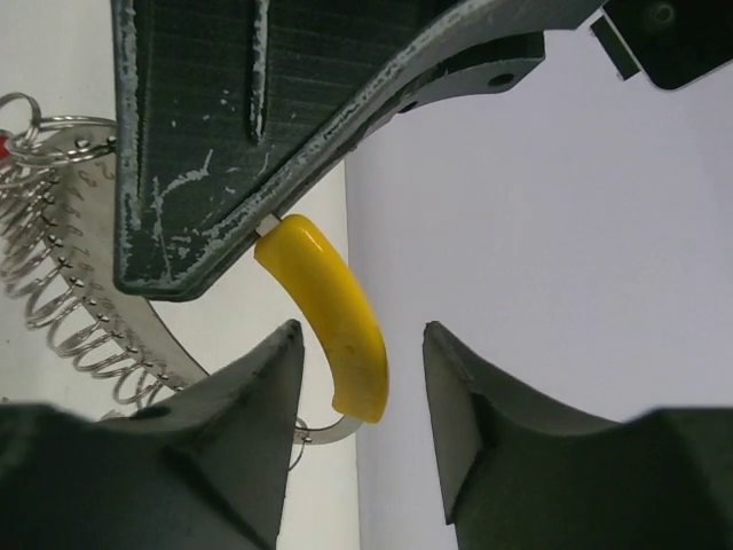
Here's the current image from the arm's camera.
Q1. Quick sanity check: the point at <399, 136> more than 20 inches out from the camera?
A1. yes

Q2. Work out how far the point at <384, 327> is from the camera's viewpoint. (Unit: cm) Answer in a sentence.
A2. The point at <384, 327> sits 71.4 centimeters from the camera.

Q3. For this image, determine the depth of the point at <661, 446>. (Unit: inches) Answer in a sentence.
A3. The point at <661, 446> appears at a camera distance of 1.4 inches.

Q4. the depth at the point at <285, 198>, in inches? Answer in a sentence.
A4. In camera coordinates, the point at <285, 198> has a depth of 3.6 inches.

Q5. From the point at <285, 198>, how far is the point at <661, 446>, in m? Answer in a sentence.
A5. Taking depth into account, the point at <285, 198> and the point at <661, 446> are 0.076 meters apart.

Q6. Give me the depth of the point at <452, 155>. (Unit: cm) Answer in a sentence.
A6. Relative to the camera, the point at <452, 155> sits at a depth of 73.3 centimeters.

